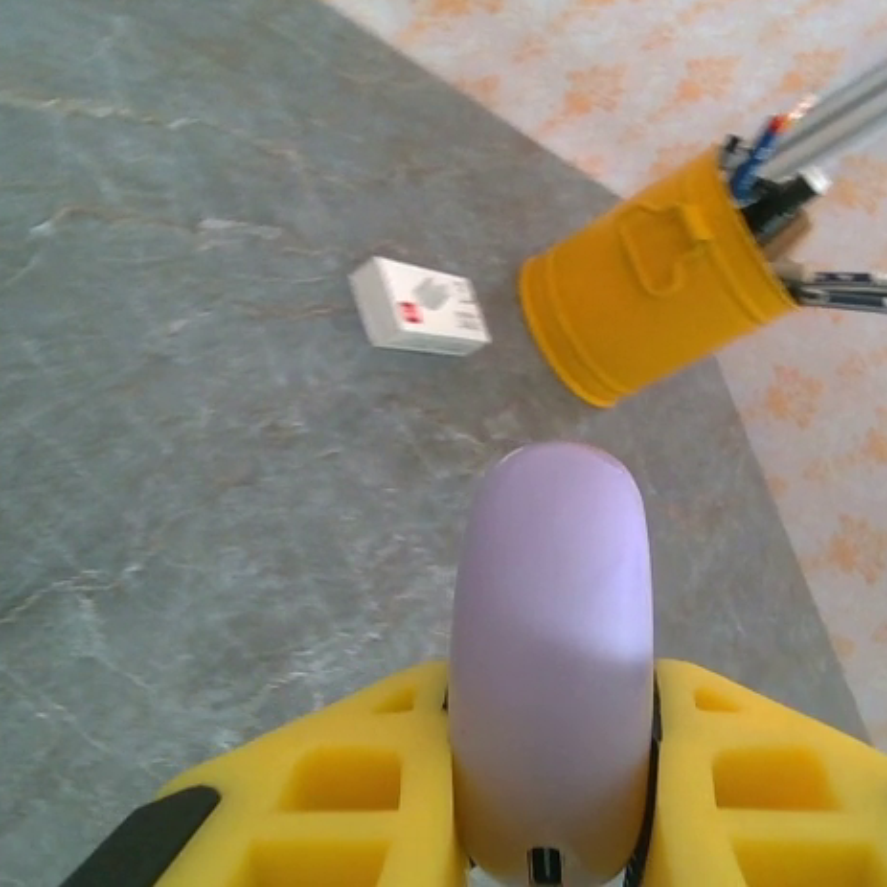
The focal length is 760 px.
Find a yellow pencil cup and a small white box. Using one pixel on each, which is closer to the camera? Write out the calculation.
Yellow pencil cup: at (661, 278), depth ≈ 34.2 cm
Small white box: at (414, 307), depth ≈ 28.0 cm
Compare the depths: 28.0 < 34.2
Answer: small white box
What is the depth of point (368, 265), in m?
0.276
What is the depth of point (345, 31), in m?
0.355
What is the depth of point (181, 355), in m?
0.207
